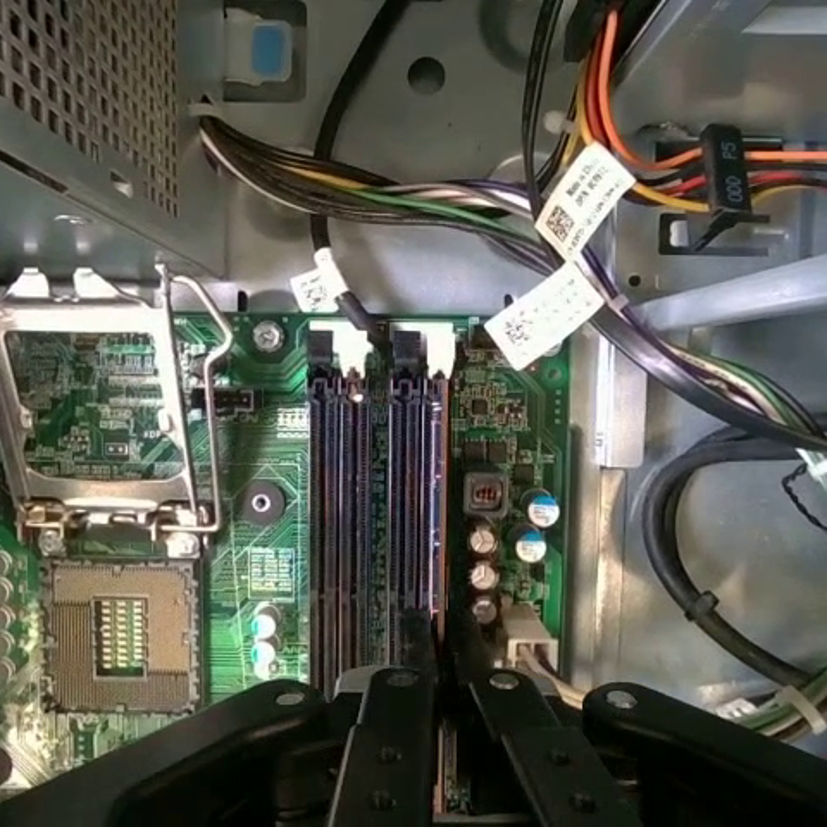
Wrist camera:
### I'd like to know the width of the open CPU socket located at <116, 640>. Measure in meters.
0.041 meters

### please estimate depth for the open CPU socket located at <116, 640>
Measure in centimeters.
18.3 centimeters

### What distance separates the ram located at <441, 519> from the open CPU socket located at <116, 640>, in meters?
0.095 meters

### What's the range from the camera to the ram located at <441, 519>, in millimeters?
166 millimeters

